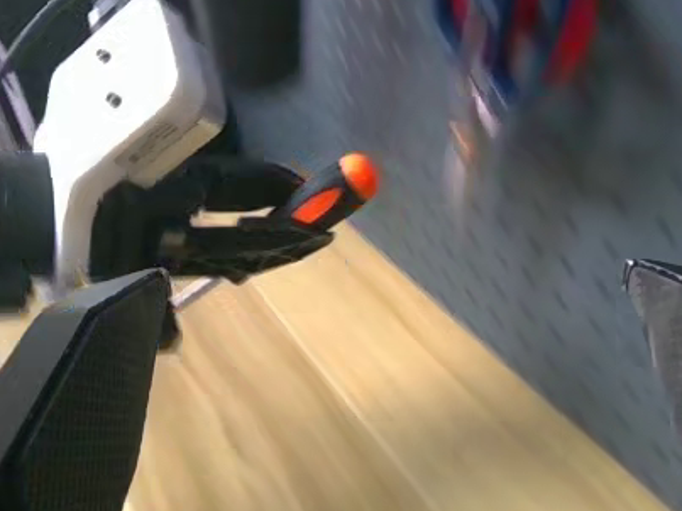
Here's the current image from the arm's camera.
Which one is more distant from the lens: point (241, 393) or point (474, 494)? Tell me briefly. Point (241, 393).
Which one is more distant from the lens: point (491, 456) or point (337, 283)? Tell me briefly. Point (337, 283).
Please report the distance between the lens and point (276, 471). [cm] Tell me briefly. 38.8 centimetres.
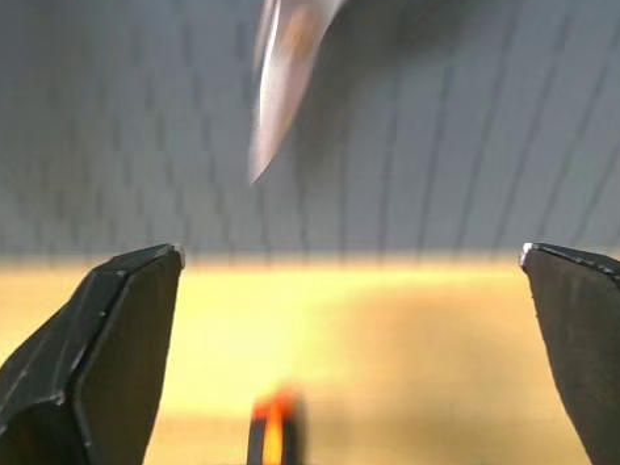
Which one is more distant from the lens: point (469, 51) or point (344, 243)? Tell me briefly. Point (344, 243).
Which one is more distant from the lens: point (258, 381) or point (70, 79)? Tell me briefly. Point (258, 381).
Please report the distance between the lens and point (122, 72). [cm] Tell me briefly. 24.3 centimetres.
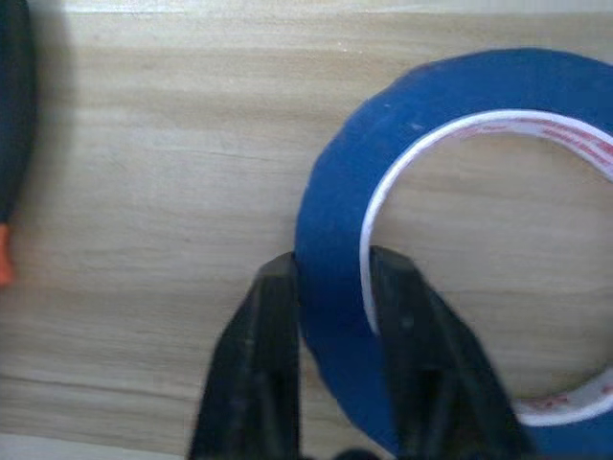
Please report the distance between the lens and point (316, 26). [cm] Tell me briefly. 11.7 centimetres.
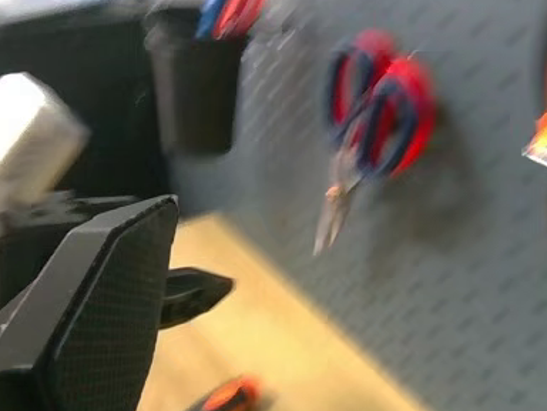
Please report the distance between the lens and point (523, 296). [cm] Tell me briefly. 33.3 centimetres.
